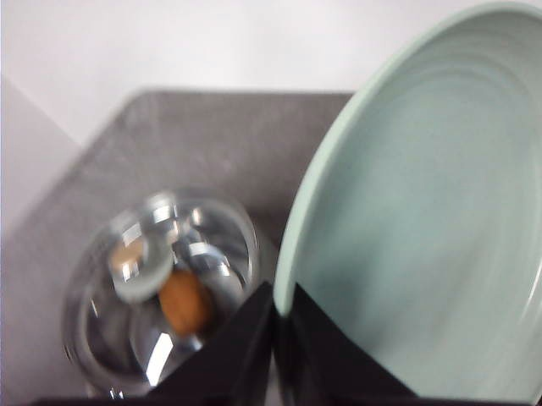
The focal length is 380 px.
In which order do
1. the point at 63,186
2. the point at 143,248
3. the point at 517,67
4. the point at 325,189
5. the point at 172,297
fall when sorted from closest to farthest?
1. the point at 325,189
2. the point at 517,67
3. the point at 143,248
4. the point at 172,297
5. the point at 63,186

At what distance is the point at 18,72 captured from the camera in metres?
1.278

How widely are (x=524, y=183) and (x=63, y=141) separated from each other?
1.659m

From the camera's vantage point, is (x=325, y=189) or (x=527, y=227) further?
(x=527, y=227)

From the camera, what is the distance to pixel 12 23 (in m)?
1.029

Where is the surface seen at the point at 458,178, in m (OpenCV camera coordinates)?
(0.080, -0.011, 0.172)

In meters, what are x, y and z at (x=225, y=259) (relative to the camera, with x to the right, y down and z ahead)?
(-0.069, 0.076, 0.503)

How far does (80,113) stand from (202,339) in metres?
1.181

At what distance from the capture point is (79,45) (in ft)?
3.211

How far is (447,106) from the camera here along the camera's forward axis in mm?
153

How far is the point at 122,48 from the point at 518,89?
0.933m

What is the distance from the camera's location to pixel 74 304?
44.4 cm

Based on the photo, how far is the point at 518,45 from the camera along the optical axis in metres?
0.149

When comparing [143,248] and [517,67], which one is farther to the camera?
[143,248]

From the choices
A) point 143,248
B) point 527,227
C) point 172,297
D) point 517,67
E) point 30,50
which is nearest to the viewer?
point 517,67

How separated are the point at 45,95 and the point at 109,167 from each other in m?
0.734

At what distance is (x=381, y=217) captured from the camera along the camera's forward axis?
0.156 metres

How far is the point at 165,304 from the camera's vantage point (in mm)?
450

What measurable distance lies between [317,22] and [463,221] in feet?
1.740

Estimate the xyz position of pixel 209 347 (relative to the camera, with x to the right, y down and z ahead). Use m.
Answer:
(-0.013, 0.028, 0.075)

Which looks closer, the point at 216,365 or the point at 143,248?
the point at 216,365

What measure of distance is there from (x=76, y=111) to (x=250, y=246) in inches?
47.25

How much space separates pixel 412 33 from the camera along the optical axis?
1.868 ft
